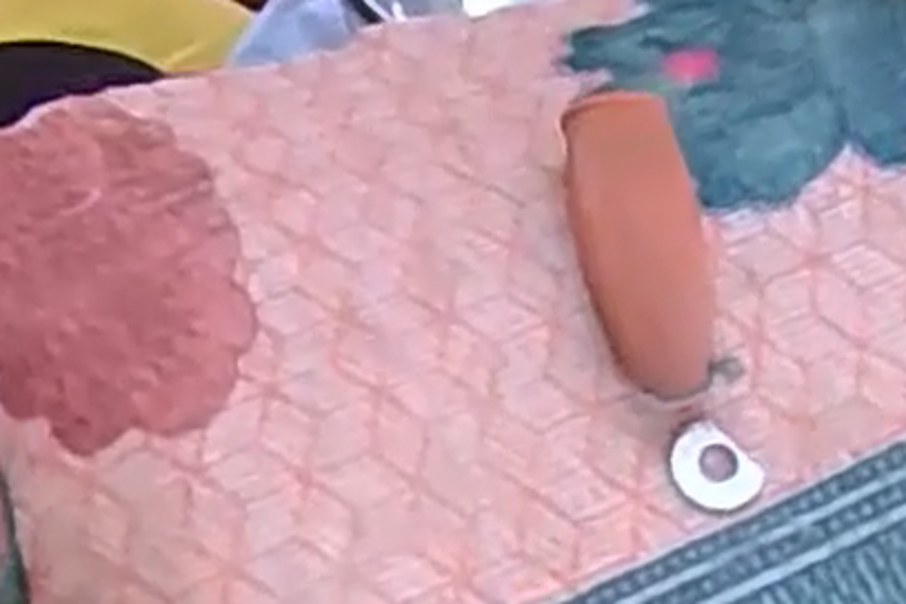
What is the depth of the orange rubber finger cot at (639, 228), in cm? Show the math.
Opposite edges: (596, 93), (689, 397)
Real span ≈ 6.6 cm
Span in the image = √((689 - 596)² + (397 - 93)²) = 318 px
Focal length ≈ 1540 px
Depth = focal length × real span / span in the image = 1540 × 6.6 / 318 = 32.0 cm
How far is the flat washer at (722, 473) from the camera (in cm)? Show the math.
Opposite edges: (675, 435), (750, 505)
Real span ≈ 2.0 cm
Span in the image = √((750 - 675)² + (505 - 435)²) = 103 px
Depth = focal length × real span / span in the image = 1540 × 2.0 / 103 = 29.9 cm
